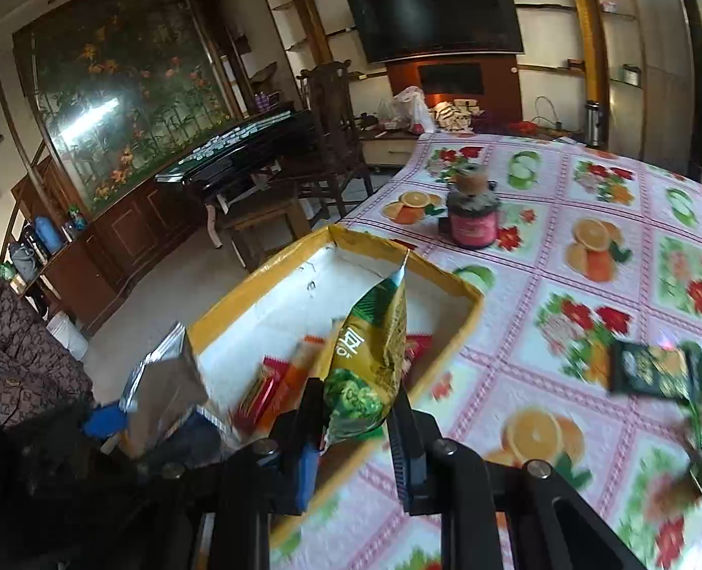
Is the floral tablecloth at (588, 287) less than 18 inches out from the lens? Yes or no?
Yes
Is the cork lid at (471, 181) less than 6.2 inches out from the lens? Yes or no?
No
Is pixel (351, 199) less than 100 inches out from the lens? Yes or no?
Yes
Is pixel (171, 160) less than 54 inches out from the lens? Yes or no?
No
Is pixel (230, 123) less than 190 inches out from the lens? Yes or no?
Yes
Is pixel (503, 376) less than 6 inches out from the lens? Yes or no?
No
